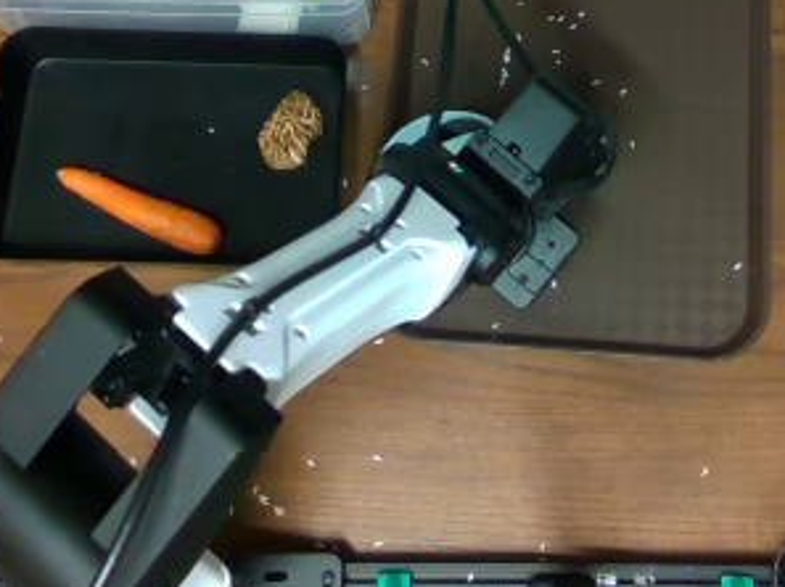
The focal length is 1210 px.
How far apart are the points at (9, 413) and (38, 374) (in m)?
0.019
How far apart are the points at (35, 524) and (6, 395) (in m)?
0.049
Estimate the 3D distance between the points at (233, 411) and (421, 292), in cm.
15.8
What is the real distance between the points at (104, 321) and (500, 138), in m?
0.288
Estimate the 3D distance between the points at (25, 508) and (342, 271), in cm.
15.8
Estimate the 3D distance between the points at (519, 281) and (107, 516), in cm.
39.5
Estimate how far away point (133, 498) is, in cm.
43.8
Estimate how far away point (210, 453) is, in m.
0.433
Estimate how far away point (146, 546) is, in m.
0.434
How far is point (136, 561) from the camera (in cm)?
43.5
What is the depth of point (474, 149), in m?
0.688
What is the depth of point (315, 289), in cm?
51.7
